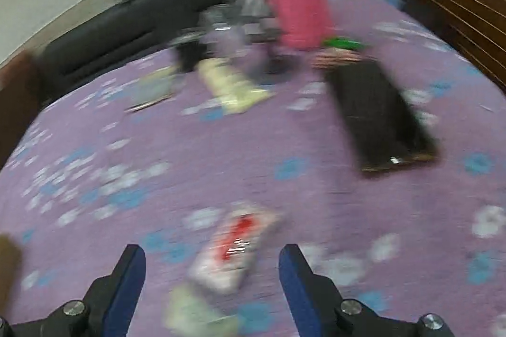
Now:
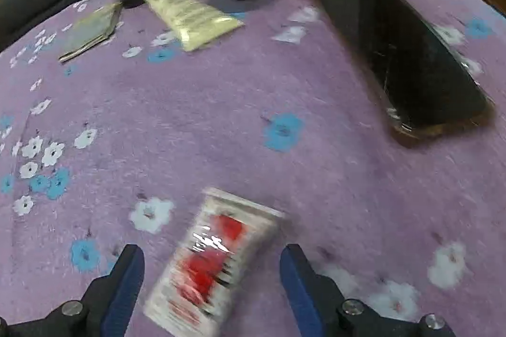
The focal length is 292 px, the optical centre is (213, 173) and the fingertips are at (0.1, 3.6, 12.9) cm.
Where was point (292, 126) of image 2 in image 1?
[295, 165]
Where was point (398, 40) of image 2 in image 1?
[374, 104]
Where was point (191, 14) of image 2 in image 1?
[233, 86]
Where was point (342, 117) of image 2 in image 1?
[329, 159]
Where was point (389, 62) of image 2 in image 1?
[366, 121]
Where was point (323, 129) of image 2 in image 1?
[315, 168]
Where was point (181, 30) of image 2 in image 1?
[226, 97]
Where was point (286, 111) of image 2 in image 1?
[292, 155]
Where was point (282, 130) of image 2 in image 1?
[288, 168]
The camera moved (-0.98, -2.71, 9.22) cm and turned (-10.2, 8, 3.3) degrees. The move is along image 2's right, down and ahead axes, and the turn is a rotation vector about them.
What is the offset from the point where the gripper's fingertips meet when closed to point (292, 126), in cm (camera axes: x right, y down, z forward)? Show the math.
Match in image 1: (295, 165)
Lens distortion: small
With the camera's turn undone = (295, 165) rotated by (10.2, -8, -3.3) degrees = (252, 110)
Disparity in x = 252 - 292 = -40 px
Pixels from centre = 252 - 213 = 39 px
Depth = (focal length · move right - pixels from centre · move ahead) / disparity = (292 · (-0.98) - 39 · 9.22) / (-40) = (-286.16 - 359.58) / (-40) = -645.74 / (-40) = 16.1 cm
Right of the camera ≈ 4.5 cm
Down from the camera ≈ -2.7 cm
From the fingertips = (right, down, depth) - fingertips = (4.5, -2.7, 16.1) - (0.1, 3.6, 12.9) = (4.4, -6.3, 3.2) cm
If I closed now, would that point be between the fingertips? no
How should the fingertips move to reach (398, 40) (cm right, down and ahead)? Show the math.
Match in image 1: (374, 104)
Lens distortion: too large to triangulate
Estimated depth ≈ 15.2 cm
Right of the camera ≈ 12.5 cm
Down from the camera ≈ -9.0 cm
From the fingertips = (right, down, depth) - fingertips = (12.5, -9.0, 15.2) - (0.1, 3.6, 12.9) = (12.4, -12.6, 2.3) cm
If I closed now, would that point be between the fingertips? no
